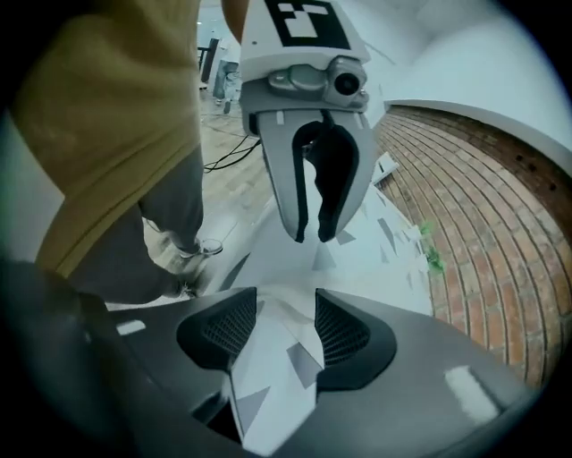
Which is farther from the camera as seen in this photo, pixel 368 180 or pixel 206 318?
pixel 368 180

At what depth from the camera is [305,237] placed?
19.7cm

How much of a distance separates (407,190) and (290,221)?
36.84 inches

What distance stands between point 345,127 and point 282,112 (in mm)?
59

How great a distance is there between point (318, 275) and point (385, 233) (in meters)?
0.283

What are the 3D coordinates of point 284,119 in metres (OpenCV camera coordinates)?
(-0.003, -0.088, 0.098)

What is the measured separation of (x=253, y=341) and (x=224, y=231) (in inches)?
33.69

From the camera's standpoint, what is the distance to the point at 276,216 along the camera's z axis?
19.6 centimetres

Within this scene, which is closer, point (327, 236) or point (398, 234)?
point (327, 236)

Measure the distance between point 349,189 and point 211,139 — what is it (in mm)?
1747

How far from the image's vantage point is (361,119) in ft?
0.341

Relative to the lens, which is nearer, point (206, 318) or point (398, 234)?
point (206, 318)

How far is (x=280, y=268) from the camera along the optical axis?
15.6cm

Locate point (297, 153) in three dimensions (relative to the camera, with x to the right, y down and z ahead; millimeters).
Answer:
(8, -58, 104)

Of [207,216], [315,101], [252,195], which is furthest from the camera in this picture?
[252,195]

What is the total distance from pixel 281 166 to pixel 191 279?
86.6 centimetres

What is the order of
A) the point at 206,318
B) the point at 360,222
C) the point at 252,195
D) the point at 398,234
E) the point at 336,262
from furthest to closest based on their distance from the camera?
the point at 252,195
the point at 398,234
the point at 360,222
the point at 336,262
the point at 206,318

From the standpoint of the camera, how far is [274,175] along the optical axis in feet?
0.340

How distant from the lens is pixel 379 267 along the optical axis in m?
0.243

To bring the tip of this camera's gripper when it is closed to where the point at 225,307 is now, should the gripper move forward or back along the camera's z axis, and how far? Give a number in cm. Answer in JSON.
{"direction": "back", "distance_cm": 5.8}

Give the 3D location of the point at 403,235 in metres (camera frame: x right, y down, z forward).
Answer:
(0.415, 0.046, 0.394)

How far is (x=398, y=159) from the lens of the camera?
0.863 meters

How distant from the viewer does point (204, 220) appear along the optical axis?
0.829m

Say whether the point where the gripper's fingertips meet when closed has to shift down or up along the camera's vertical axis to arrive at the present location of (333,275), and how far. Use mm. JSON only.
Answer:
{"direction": "down", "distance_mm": 23}

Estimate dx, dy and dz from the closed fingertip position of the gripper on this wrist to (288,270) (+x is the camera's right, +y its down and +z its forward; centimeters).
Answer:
(0.7, 0.5, 5.2)

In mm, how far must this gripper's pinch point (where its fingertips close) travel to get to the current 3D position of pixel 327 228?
64

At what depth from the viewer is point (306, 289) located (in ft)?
0.510
